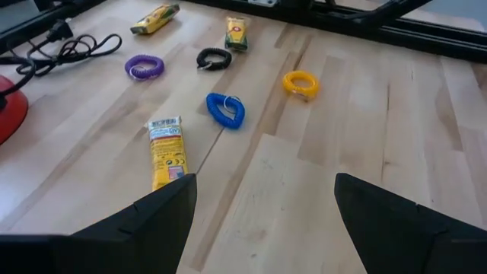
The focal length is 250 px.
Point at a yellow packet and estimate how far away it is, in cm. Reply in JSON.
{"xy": [164, 151], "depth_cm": 23.4}
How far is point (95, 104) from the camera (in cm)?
29.8
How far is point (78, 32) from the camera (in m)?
0.40
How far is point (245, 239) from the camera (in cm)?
20.4
